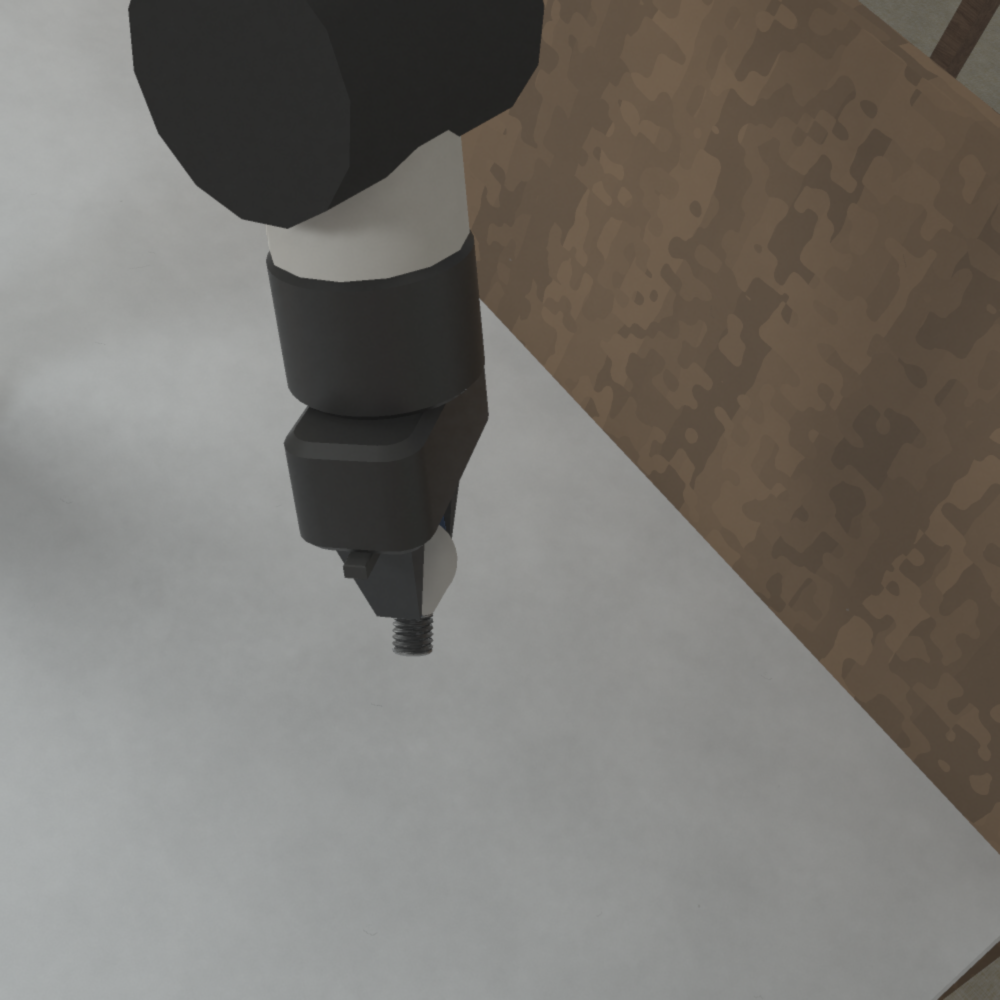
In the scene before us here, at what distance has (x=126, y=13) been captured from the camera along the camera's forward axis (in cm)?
114.5

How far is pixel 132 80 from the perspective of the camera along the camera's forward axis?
42.99 inches

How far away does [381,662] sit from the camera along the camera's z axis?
81.3cm

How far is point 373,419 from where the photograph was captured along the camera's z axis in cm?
50.1

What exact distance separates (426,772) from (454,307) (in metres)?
0.357

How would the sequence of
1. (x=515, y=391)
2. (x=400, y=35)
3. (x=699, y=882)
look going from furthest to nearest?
1. (x=515, y=391)
2. (x=699, y=882)
3. (x=400, y=35)

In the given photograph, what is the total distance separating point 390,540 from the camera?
1.646ft

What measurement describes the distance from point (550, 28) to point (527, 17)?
0.446 metres

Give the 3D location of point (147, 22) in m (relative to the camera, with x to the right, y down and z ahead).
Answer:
(-0.109, -0.147, 0.441)

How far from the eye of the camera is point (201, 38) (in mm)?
430

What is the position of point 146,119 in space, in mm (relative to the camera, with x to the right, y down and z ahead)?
(-264, -284, 1066)

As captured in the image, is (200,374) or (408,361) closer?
(408,361)

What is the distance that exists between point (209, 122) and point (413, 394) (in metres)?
0.113

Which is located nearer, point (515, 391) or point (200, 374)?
point (200, 374)

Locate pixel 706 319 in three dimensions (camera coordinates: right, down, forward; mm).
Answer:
(127, -111, 874)

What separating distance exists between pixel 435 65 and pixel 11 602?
0.458 metres

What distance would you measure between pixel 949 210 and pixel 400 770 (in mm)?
409

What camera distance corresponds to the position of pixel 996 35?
3.525 m

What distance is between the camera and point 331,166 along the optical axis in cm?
42.5

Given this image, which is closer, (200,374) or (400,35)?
(400,35)

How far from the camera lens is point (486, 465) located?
0.934 meters

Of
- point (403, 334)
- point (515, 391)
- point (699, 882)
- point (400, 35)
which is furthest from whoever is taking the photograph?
point (515, 391)

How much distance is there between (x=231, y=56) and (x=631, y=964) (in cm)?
50.6
